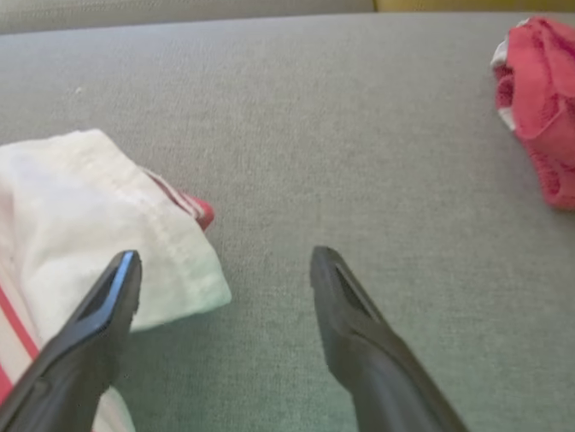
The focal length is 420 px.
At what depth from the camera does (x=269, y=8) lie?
55.4 cm

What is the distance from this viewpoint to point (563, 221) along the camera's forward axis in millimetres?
218

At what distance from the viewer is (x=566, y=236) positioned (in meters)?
0.213

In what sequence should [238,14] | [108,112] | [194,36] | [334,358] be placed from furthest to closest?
[238,14]
[194,36]
[108,112]
[334,358]

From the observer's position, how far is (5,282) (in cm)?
13.8

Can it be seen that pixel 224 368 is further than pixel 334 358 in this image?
Yes

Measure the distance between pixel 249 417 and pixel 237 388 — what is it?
1.2cm

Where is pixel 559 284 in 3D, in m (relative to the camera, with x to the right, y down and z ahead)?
(0.115, 0.029, 0.197)

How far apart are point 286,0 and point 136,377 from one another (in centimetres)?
52.6

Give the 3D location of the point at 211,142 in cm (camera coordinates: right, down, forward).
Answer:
(-4.5, -4.4, 24.9)

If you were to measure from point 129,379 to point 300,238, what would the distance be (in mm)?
99

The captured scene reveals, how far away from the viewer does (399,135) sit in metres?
0.257

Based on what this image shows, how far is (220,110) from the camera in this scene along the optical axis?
0.269 metres

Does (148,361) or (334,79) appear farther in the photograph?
(334,79)

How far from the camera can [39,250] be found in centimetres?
12.2

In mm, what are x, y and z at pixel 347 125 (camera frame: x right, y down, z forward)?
(35, -54, 261)

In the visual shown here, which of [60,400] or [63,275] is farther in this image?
[63,275]

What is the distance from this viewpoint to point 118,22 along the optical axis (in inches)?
21.24

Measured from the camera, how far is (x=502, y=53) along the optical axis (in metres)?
0.282

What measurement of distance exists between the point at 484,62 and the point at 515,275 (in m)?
0.183

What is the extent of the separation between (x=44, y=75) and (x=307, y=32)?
21.5 cm

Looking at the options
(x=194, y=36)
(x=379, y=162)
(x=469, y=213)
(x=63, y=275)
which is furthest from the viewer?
(x=194, y=36)

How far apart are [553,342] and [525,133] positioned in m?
0.088
